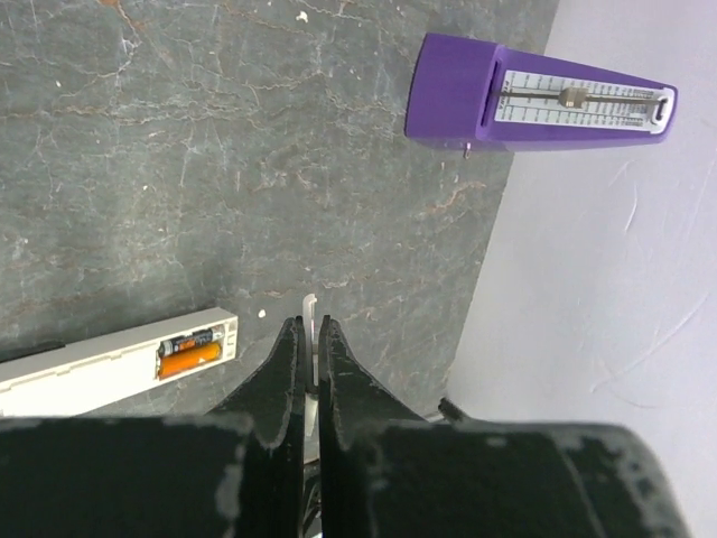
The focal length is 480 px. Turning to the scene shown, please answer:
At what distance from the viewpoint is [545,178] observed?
776mm

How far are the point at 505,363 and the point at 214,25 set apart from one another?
671 millimetres

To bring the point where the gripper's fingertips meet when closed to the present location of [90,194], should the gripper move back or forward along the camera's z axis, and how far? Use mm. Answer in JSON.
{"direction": "forward", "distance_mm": 75}

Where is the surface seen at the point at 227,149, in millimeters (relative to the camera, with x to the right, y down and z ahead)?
(-79, -72, 286)

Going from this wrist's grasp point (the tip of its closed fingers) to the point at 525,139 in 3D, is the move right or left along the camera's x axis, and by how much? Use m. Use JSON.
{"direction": "right", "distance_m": 0.156}

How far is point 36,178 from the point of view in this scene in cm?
20.1

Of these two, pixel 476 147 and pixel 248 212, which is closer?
pixel 248 212

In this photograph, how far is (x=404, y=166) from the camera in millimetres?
471

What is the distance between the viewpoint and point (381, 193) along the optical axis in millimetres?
449

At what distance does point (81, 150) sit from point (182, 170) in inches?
2.27

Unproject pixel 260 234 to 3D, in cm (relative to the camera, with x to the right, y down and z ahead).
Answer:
(-6.8, -2.4, 32.9)

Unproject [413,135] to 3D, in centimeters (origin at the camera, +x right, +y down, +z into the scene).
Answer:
(5.1, -12.5, 45.4)

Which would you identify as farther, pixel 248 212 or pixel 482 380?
pixel 482 380

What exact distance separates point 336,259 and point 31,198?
0.249 metres

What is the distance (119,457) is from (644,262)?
787 mm

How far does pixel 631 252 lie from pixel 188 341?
656 millimetres

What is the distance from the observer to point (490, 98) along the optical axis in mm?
430

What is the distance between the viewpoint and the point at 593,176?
0.743 metres

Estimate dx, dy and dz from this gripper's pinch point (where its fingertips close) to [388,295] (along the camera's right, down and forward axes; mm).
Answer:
(45, 8, 367)

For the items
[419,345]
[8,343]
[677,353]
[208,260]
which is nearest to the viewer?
[8,343]

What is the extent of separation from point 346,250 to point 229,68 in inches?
7.62

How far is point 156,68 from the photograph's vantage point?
9.25 inches

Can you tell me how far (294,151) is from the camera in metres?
0.336

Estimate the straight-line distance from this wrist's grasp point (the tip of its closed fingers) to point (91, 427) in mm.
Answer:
116

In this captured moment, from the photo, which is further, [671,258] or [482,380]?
[482,380]

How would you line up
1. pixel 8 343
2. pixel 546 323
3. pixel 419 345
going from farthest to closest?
pixel 546 323 → pixel 419 345 → pixel 8 343

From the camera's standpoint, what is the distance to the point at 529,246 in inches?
30.66
